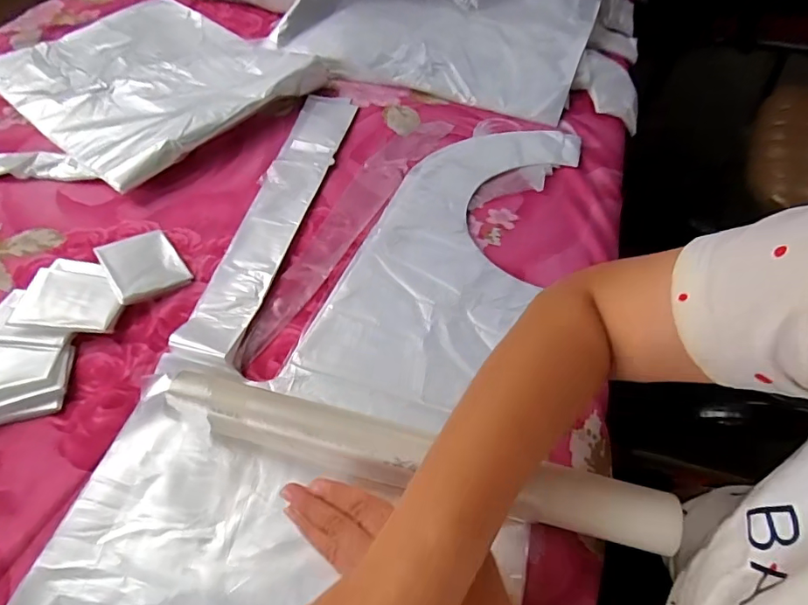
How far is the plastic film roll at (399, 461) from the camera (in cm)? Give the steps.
Edges: (168, 392), (680, 531)
Physical size ≈ 37.7 cm
Apparent size = sqrt((680 - 168)^2 + (531 - 392)^2) = 531 px
Focal length ≈ 490 px
Distance from the camera = focal length * physical size / apparent size = 490 * 37.7 / 531 = 34.8 cm
